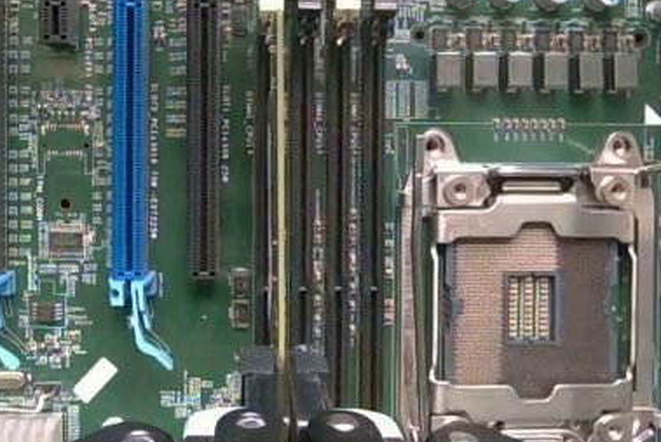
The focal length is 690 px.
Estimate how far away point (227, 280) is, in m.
0.199
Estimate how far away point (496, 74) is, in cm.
19.6
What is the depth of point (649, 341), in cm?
20.1
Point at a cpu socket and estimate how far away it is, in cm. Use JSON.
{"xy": [531, 259], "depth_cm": 19.9}
